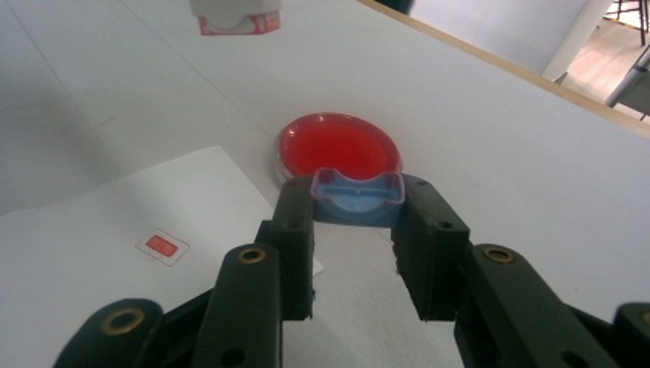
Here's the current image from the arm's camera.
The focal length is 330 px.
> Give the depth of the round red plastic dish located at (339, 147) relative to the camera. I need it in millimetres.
Maybe 211 millimetres.
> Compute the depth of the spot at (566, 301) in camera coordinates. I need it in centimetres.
17.0 centimetres from the camera.
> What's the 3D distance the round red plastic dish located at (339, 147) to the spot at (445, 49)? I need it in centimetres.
About 26.8 centimetres.
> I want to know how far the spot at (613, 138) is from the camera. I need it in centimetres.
I'd say 29.8 centimetres.
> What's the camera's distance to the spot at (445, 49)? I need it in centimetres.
Depth: 39.7 centimetres.
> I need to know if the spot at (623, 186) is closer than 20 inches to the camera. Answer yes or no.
Yes
